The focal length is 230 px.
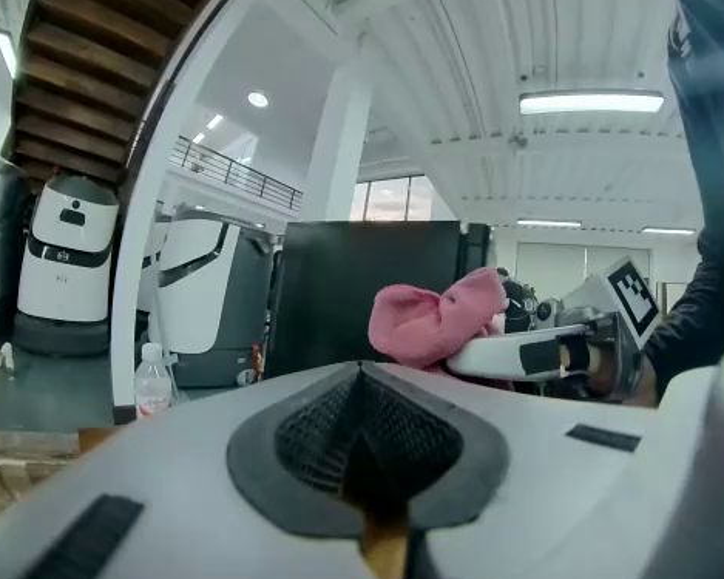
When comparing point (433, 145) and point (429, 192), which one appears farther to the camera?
point (429, 192)

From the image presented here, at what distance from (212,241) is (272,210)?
648.8 centimetres

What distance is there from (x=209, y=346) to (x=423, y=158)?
286.6 centimetres

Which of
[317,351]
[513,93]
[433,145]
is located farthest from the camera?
[433,145]

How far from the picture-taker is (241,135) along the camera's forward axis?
5383mm

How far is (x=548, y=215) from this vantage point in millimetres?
3569

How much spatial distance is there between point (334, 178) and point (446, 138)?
2015 mm

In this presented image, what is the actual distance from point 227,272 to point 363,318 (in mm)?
1240

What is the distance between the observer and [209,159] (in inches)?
199.90

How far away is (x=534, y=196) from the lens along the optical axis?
3335mm

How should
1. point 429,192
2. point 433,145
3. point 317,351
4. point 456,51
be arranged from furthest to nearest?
point 429,192 > point 433,145 > point 456,51 > point 317,351

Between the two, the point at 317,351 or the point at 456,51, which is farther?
the point at 456,51

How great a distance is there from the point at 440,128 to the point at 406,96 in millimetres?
649

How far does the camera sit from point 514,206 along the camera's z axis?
3766 mm

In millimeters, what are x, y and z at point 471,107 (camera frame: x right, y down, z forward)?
(1112, -1748, 1753)

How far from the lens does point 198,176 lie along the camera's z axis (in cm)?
478.9

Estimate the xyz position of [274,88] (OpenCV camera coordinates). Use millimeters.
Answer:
(-2018, -4493, 3905)

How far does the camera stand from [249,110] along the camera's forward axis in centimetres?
471.5

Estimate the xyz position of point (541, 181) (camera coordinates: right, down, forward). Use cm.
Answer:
(275.4, -153.4, 280.9)

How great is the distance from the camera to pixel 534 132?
5.998 ft

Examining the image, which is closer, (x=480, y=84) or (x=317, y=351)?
(x=317, y=351)

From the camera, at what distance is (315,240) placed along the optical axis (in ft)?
1.37

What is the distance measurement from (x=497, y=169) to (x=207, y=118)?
6.94m
